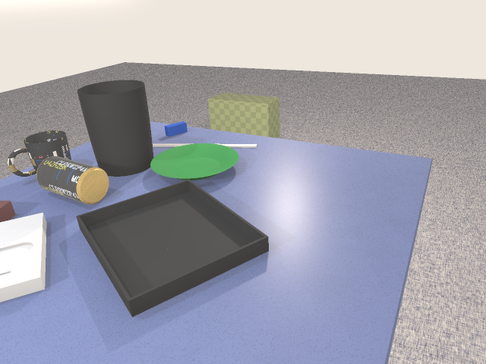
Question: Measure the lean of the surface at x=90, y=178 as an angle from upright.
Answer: 0 degrees

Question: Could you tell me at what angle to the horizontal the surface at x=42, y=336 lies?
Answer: 0 degrees

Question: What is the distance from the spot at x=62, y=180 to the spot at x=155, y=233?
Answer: 21.0 cm

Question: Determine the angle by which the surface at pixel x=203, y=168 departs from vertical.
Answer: 90 degrees

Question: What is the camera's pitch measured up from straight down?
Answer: 63 degrees

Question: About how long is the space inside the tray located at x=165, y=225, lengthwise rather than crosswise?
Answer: 22.2 cm

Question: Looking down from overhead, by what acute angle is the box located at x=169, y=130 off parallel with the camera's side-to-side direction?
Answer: 37 degrees

